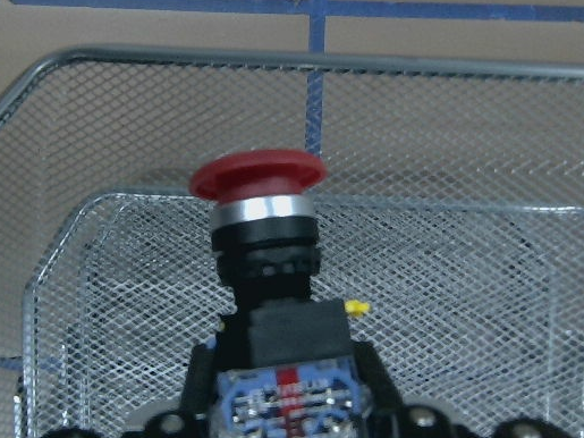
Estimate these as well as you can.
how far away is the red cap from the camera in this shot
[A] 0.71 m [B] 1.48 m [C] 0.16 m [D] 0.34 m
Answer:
C
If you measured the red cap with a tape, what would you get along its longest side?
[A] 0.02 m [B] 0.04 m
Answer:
B
